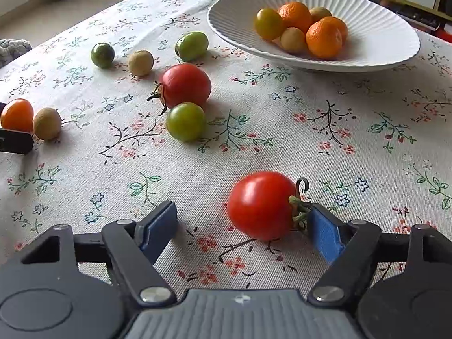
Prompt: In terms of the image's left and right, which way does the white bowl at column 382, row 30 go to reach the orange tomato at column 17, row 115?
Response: left

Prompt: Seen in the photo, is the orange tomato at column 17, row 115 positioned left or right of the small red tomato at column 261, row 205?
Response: left

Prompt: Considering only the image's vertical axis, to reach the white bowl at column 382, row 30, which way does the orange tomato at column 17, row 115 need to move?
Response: up

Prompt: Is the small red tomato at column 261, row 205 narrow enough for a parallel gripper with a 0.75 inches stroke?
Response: No.

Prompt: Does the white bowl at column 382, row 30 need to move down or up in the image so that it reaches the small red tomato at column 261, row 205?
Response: down

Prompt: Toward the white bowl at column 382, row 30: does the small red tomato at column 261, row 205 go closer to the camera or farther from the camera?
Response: farther

